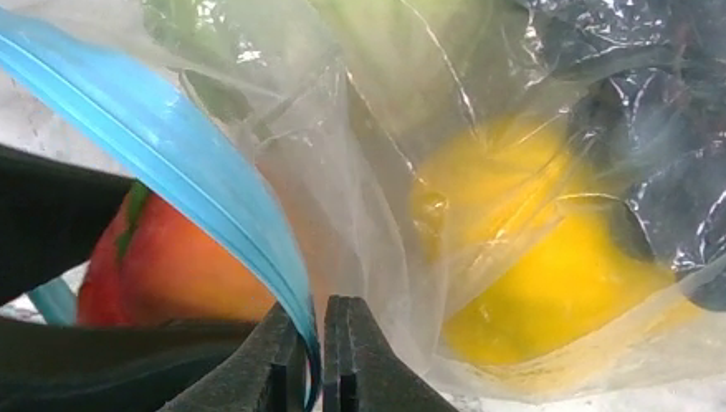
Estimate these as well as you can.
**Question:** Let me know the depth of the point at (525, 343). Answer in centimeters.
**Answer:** The camera is 19.5 cm from the point at (525, 343).

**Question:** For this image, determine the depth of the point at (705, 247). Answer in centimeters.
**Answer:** Estimated at 15.0 cm.

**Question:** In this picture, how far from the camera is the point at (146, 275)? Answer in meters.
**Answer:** Roughly 0.182 m.

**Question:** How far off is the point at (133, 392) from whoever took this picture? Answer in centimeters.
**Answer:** Estimated at 13.8 cm.

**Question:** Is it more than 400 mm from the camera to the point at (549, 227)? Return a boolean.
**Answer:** False

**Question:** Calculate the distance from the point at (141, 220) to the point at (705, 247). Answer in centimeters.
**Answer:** Roughly 13.7 cm in a straight line.

